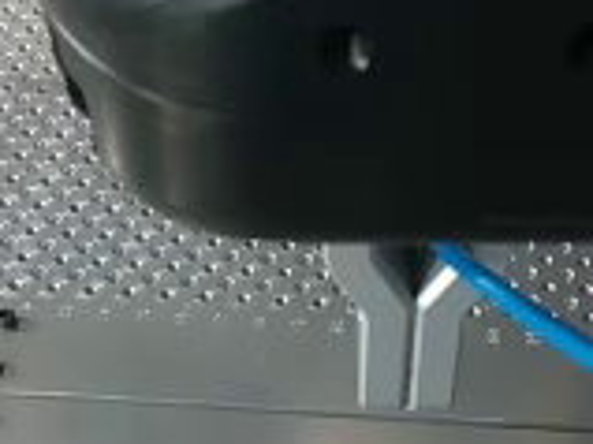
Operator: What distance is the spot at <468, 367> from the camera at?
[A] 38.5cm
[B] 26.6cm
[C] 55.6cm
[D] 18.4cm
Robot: C
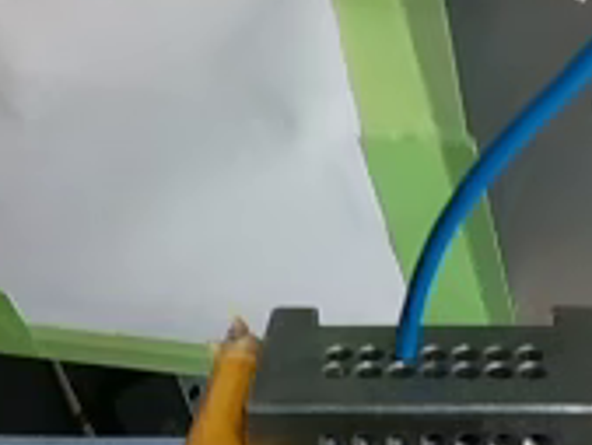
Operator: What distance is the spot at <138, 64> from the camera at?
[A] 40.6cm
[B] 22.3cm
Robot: A
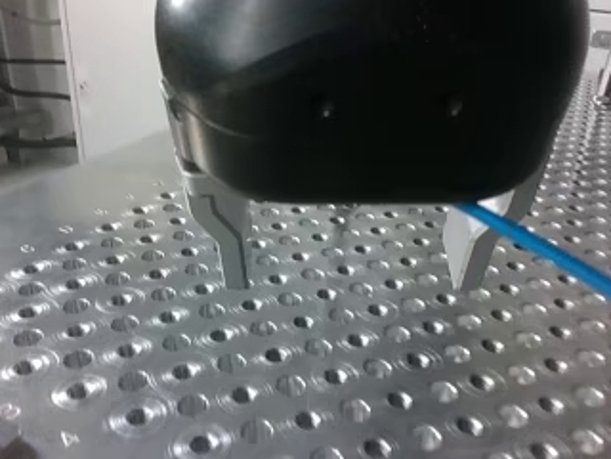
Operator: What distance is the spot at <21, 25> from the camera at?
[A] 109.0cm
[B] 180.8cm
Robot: B
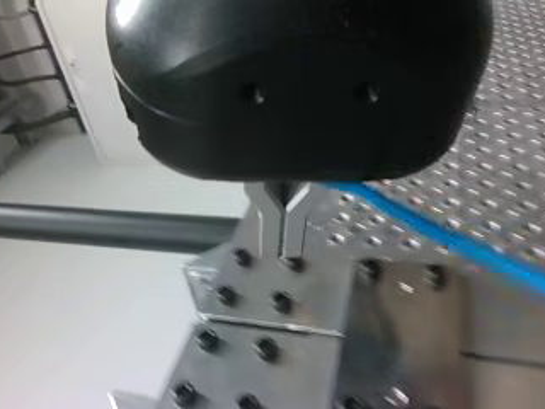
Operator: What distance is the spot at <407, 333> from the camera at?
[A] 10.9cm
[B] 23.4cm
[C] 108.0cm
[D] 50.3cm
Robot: B
